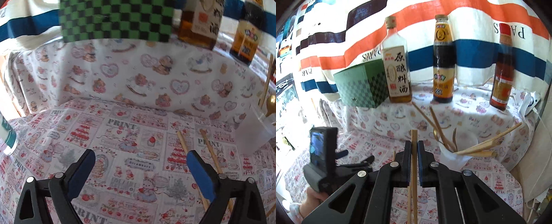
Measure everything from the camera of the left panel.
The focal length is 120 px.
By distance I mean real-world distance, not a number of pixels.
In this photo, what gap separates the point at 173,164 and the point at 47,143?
22.8cm

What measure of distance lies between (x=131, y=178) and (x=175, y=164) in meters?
0.071

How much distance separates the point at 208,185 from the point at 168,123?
167mm

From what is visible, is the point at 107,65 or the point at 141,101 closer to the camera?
the point at 107,65

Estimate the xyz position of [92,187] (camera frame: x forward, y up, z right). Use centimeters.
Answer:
(13.0, -10.5, -6.5)

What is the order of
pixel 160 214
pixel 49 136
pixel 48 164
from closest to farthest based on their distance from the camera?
pixel 160 214, pixel 48 164, pixel 49 136

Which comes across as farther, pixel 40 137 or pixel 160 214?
pixel 40 137

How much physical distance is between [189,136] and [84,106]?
0.756 ft

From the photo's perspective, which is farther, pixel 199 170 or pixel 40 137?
pixel 40 137

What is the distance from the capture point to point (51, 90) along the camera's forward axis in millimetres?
252

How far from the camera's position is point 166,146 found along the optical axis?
0.620ft

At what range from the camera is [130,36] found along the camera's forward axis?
0.138 meters

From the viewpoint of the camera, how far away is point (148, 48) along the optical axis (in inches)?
6.51

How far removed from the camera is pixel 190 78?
0.188m

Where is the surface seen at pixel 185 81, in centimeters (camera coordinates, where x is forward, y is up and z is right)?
(19.4, 5.5, 8.4)

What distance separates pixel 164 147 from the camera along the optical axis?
7.41 inches

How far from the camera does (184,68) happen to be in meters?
0.179

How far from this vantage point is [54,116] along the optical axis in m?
0.239

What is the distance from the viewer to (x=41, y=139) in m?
0.178

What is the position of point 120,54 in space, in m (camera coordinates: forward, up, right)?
(0.181, 0.096, -0.030)

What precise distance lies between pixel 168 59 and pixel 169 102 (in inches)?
3.48

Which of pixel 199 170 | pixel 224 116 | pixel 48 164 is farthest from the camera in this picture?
pixel 224 116

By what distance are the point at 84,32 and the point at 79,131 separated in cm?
17.1
